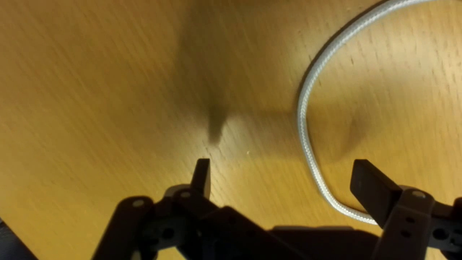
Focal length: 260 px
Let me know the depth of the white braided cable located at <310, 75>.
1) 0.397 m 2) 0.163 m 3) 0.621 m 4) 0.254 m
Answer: 2) 0.163 m
